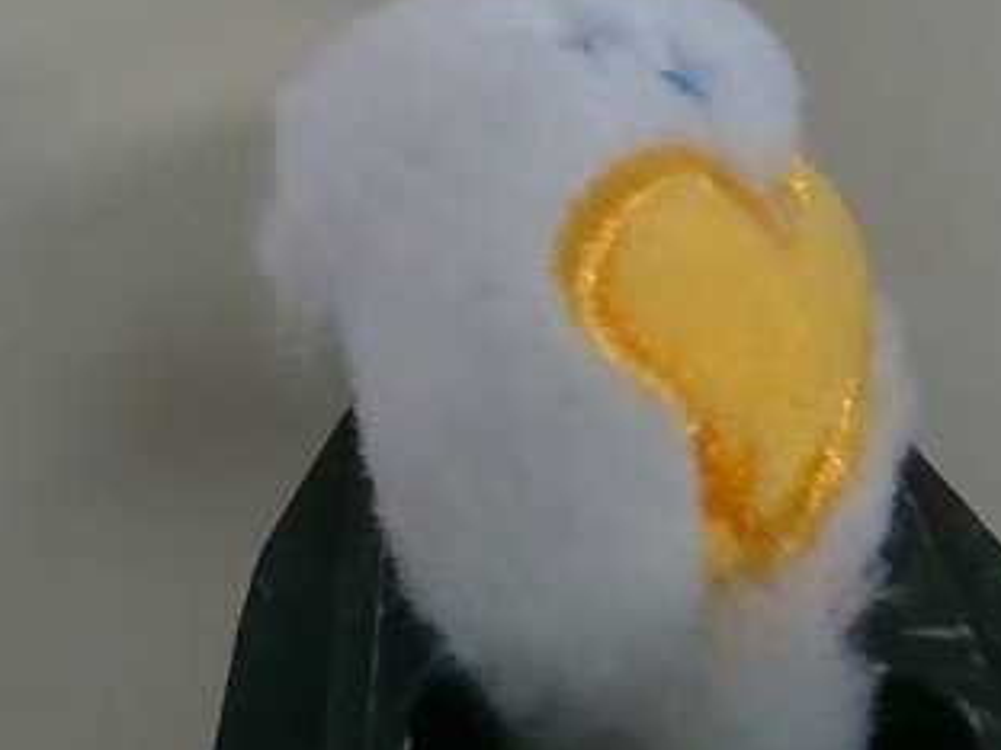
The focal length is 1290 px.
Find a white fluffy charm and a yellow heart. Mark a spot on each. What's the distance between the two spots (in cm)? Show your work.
White fluffy charm: at (579, 264), depth ≈ 6.4 cm
Yellow heart: at (726, 296), depth ≈ 6.6 cm
Gap across the image ≈ 0.8 cm
Depth gap = 6.6 - 6.4 = 0.2 cm
Total distance = √(gap across the image² + depth gap²) = √(0.8² + 0.2²) = 0.8 cm
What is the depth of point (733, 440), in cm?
6.4
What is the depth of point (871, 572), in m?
0.066
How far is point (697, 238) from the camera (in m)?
0.067
